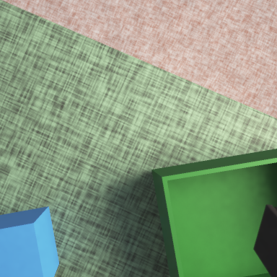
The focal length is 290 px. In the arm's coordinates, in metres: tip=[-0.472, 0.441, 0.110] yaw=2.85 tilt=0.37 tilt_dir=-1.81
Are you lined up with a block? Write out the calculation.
Block: pixel (5, 257)
Going straight down, the gripper lands at: (104, 173)
Offset right in the image ≈ -0.055 m
Offset up in the image ≈ -0.049 m
Image right, in the arm's axes = (cos(yaw), sin(yaw)) = (cos(2.85), sin(2.85)) = (-0.958, 0.287)
Image up, in the arm's axes = (-sin(yaw), cos(yaw)) = (-0.287, -0.958)
Move = offset right · image right + offset up · image up = -0.055 · (-0.958, 0.287) + (-0.049) · (-0.287, -0.958) = (0.067, 0.031) m
Goal = tip + move = (-0.472, 0.441) + (0.067, 0.031) = (-0.405, 0.472) m
Length of the move = √(0.067² + 0.031²) = 0.074 m
Lined up (within 0.02 m)? 0.074 ≥ 0.02, so no
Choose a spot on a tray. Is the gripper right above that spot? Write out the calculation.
Tray: pixel (234, 221)
Going straight down, the gripper lands at: (104, 173)
Offset right in the image ≈ 0.093 m
Offset up in the image ≈ -0.029 m
Image right, in the arm's axes = (cos(yaw), sin(yaw)) = (cos(2.85), sin(2.85)) = (-0.958, 0.287)
Image up, in the arm's axes = (-sin(yaw), cos(yaw)) = (-0.287, -0.958)
Move = offset right · image right + offset up · image up = 0.093 · (-0.958, 0.287) + (-0.029) · (-0.287, -0.958) = (-0.081, 0.054) m
Goal = tip + move = (-0.472, 0.441) + (-0.081, 0.054) = (-0.553, 0.495) m
Length of the move = √((-0.081)² + 0.054²) = 0.097 m
Lined up (within 0.02 m)? 0.097 ≥ 0.02, so no
